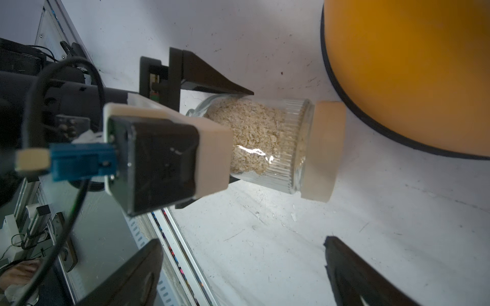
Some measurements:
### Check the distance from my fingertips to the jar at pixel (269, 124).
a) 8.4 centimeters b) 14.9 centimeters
a

